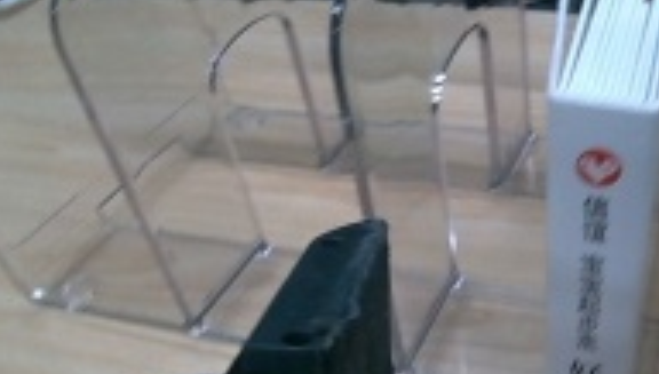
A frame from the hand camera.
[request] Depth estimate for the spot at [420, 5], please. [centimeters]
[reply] Estimated at 20.6 centimeters.
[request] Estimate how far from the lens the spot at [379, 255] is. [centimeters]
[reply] I'd estimate 9.9 centimeters.
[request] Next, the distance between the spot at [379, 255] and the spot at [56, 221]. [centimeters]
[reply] Somewhere around 23.9 centimeters.
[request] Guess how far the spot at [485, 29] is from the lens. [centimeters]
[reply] The camera is 25.5 centimeters from the spot at [485, 29].
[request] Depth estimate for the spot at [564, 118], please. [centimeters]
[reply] The camera is 10.3 centimeters from the spot at [564, 118].
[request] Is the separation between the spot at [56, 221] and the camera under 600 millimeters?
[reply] yep
